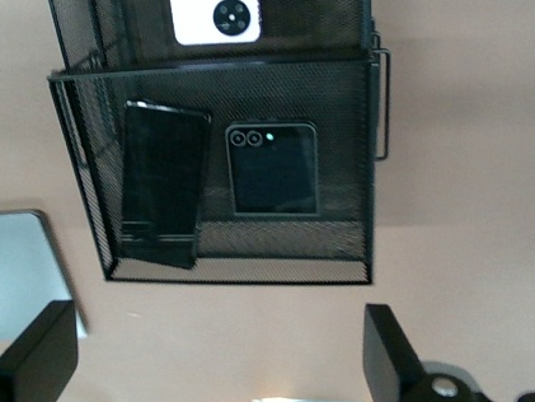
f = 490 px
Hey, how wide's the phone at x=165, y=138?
about 2.8 in
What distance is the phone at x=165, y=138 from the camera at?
about 16.2 in
